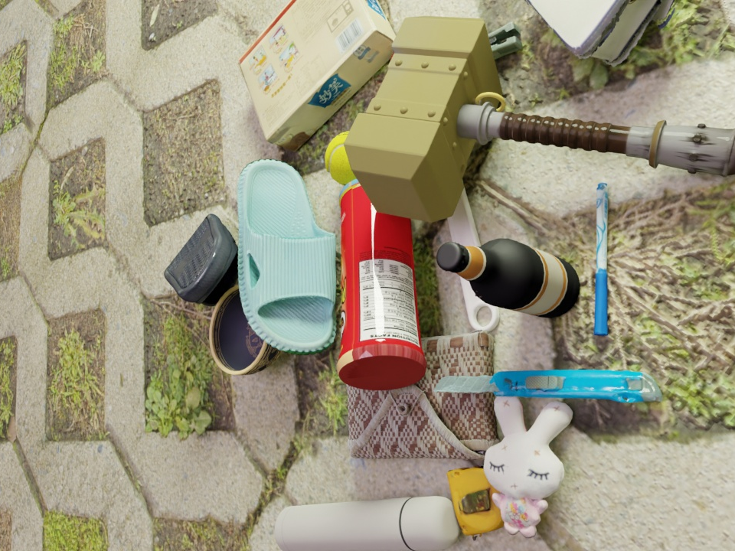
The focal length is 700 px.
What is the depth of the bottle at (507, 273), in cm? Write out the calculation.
Edges: (436, 257), (579, 291)
Real size across the line of sight ≈ 12.7 cm
Size in the image = √((579 - 436)² + (291 - 257)²) = 147 px
Depth = focal length × real size / size in the image = 700 × 12.7 / 147 = 60.5 cm
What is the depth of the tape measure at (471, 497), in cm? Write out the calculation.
Edges: (464, 468), (483, 533)
Real size across the line of sight ≈ 6.5 cm
Size in the image = √((483 - 464)² + (533 - 468)²) = 68 px
Depth = focal length × real size / size in the image = 700 × 6.5 / 68 = 66.9 cm
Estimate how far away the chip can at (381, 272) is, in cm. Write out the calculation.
Edges: (357, 181), (357, 388)
Real size across the line of sight ≈ 21.5 cm
Size in the image = 388 - 181 = 207 px
Depth = focal length × real size / size in the image = 700 × 21.5 / 207 = 72.7 cm
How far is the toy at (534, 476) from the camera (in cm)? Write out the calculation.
Edges: (550, 402), (531, 537)
Real size across the line of sight ≈ 12.3 cm
Size in the image = √((550 - 531)² + (537 - 402)²) = 136 px
Depth = focal length × real size / size in the image = 700 × 12.3 / 136 = 63.3 cm
